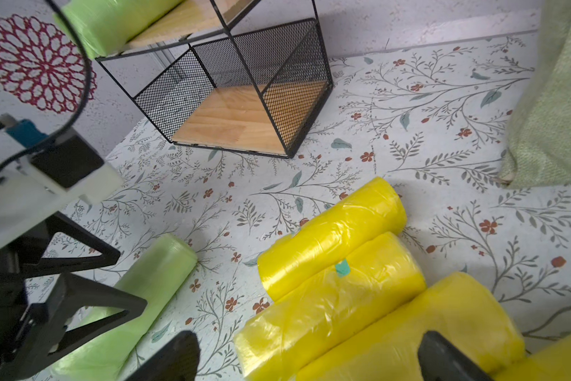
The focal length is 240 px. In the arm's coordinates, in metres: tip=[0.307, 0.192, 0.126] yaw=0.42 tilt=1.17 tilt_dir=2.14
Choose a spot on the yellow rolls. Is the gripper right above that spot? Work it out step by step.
Yellow rolls: at (332, 237)
Where the gripper would land: (347, 370)
Offset right in the picture ≈ -0.004 m
Offset up in the picture ≈ 0.091 m
Picture right, in the arm's axes = (cos(yaw), sin(yaw)) = (cos(0.42), sin(0.42)) = (0.913, 0.408)
Picture up, in the arm's axes = (-sin(yaw), cos(yaw)) = (-0.408, 0.913)
Move = offset right × picture right + offset up × picture up = -0.004 × (0.913, 0.408) + 0.091 × (-0.408, 0.913) = (-0.041, 0.081) m
New position = tip + move = (0.307, 0.192) + (-0.041, 0.081) = (0.266, 0.273) m
Distance to move = √((-0.041)² + 0.081²) = 0.091 m
Lined up (within 0.02 m)? 0.091 ≥ 0.02, so no
